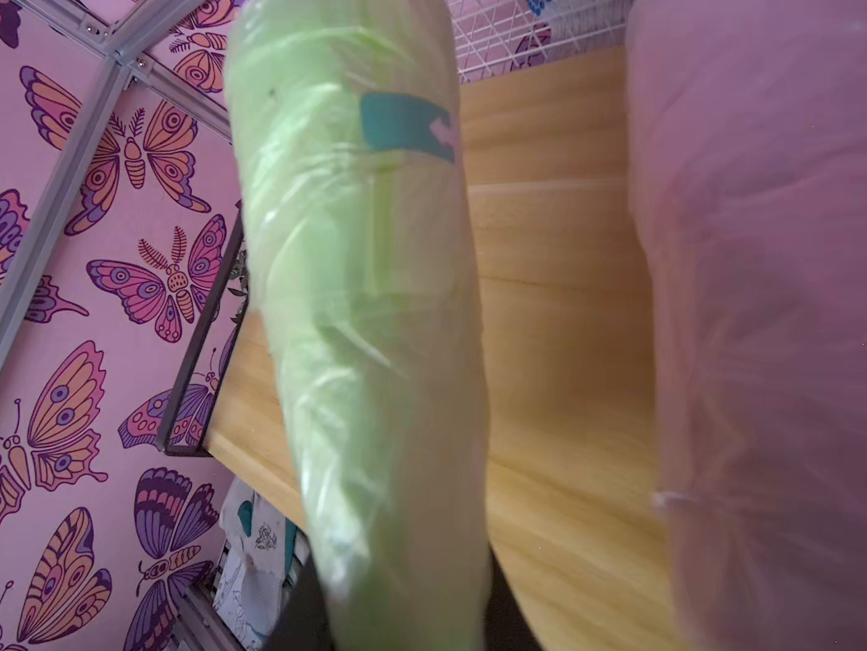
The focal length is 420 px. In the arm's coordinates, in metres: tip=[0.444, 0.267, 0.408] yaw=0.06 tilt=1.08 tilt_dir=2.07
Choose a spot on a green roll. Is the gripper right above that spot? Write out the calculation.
Green roll: pixel (341, 75)
Spot straight below the gripper: (493, 512)
Gap right in the picture ~ 0.024 m, after correcting for the viewing angle (in raw pixels, the point is left of the landing spot)
Gap up in the picture ~ 0.069 m
Picture right, in the arm's axes = (cos(yaw), sin(yaw)) = (cos(0.06), sin(0.06)) = (0.998, 0.060)
Picture up, in the arm's axes = (-sin(yaw), cos(yaw)) = (-0.060, 0.998)
Move = gap right * picture right + gap up * picture up = 0.024 * (0.998, 0.060) + 0.069 * (-0.060, 0.998) = (0.020, 0.070) m
Target = tip + move = (0.444, 0.267) + (0.020, 0.070) = (0.464, 0.337) m
Distance to move = sqrt(0.020**2 + 0.070**2) = 0.073 m
Lined up (within 0.02 m)? 0.073 >= 0.02, so no
